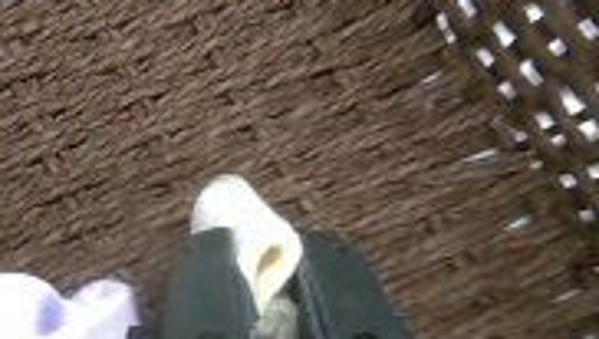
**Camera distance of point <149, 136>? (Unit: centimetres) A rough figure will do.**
About 18 cm

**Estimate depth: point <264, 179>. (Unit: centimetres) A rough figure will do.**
About 19 cm

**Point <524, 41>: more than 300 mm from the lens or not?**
No

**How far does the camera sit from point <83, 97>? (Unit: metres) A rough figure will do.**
About 0.18 m

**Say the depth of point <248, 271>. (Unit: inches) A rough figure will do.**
About 4 in

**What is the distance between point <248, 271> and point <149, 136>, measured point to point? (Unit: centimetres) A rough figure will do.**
About 8 cm

